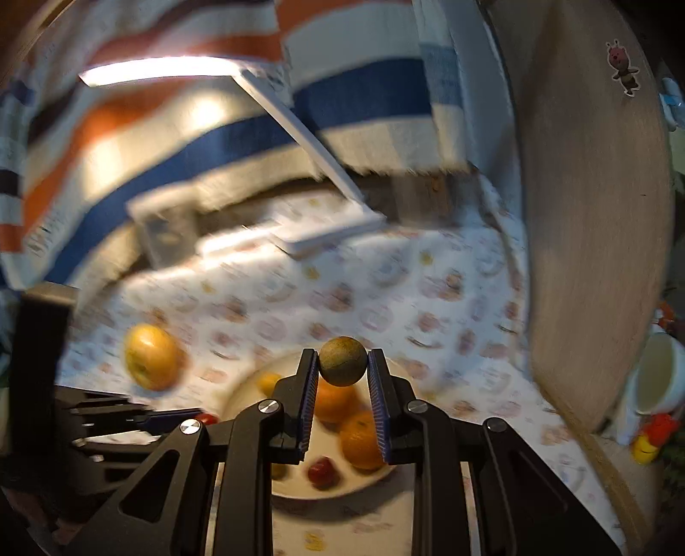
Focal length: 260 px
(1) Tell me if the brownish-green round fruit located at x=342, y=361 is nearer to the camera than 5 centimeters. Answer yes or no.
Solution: No.
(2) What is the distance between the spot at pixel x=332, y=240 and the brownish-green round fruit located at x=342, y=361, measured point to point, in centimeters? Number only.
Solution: 19.0
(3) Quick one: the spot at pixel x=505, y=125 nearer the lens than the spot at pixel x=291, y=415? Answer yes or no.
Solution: No.
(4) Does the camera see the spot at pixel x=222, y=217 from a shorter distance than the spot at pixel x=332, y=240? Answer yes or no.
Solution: No.
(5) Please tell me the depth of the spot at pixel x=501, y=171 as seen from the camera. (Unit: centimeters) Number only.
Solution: 27.5
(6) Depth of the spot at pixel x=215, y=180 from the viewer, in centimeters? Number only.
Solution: 29.7
